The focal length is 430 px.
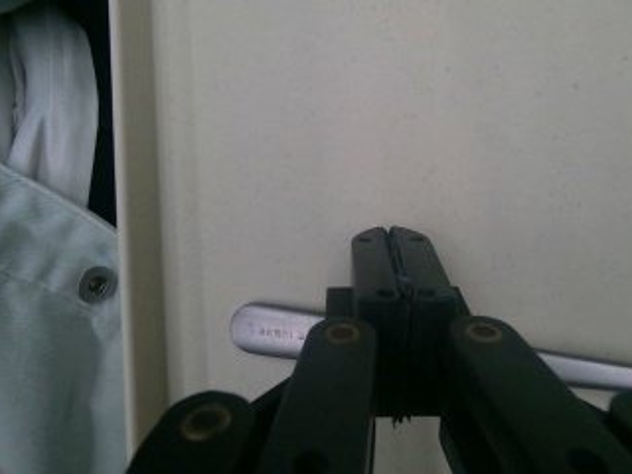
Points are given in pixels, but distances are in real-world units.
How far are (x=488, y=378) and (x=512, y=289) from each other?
0.071m

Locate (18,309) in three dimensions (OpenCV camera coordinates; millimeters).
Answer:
(-123, 30, 188)

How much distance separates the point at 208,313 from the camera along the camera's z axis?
0.455ft

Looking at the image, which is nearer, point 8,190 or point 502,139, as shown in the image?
point 502,139

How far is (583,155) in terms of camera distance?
0.117 metres

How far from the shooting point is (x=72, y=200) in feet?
0.691

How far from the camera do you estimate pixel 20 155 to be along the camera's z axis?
0.211 metres

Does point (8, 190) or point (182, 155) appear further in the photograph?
point (8, 190)

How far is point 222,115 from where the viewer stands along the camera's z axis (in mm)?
139

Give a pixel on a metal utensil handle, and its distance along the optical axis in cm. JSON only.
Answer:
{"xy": [273, 330], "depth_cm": 11.8}

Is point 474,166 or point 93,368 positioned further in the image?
point 93,368

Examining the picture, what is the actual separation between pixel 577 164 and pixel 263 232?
0.095 metres

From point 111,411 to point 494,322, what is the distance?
20.0cm

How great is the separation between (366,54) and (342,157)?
0.032m

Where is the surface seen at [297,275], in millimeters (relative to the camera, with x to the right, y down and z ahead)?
(-5, 11, 127)

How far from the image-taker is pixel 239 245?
0.449 ft

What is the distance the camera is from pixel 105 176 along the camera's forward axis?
22.1 centimetres

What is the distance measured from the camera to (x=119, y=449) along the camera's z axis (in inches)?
8.51
